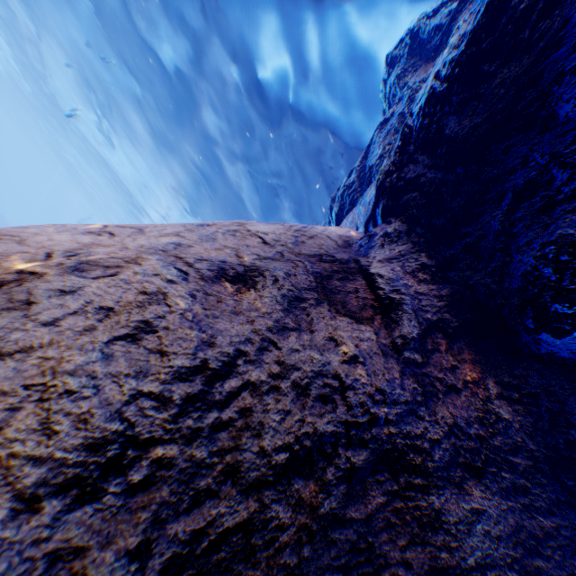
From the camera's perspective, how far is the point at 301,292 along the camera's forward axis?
6.63 feet

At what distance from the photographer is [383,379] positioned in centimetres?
184

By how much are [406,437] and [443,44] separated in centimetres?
401

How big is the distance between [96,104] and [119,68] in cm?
664

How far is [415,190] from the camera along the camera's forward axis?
7.79 feet

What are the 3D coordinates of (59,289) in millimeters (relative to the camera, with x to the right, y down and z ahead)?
(-934, 6, 1179)

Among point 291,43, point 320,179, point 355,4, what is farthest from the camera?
point 320,179

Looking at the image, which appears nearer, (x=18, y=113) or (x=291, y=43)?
(x=291, y=43)

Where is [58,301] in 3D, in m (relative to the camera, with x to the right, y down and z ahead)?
(-0.91, 0.05, 1.14)

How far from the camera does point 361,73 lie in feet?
21.0

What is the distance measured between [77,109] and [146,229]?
41.6 ft

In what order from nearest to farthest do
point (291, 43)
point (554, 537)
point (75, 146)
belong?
point (554, 537) → point (291, 43) → point (75, 146)

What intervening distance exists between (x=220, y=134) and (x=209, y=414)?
12460 millimetres

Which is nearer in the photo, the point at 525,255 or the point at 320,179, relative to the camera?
the point at 525,255

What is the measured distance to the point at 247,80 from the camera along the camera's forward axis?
28.6ft

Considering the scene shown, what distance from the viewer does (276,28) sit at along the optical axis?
23.1 ft

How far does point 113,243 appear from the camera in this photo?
5.62ft

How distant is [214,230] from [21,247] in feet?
3.85

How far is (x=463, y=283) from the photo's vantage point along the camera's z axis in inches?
85.7

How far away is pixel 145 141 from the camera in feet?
55.5

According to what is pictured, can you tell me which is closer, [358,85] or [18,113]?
[358,85]

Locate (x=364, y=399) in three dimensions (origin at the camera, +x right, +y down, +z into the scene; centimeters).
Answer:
(46, 67, 173)

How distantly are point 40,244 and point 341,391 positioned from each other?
1810 mm
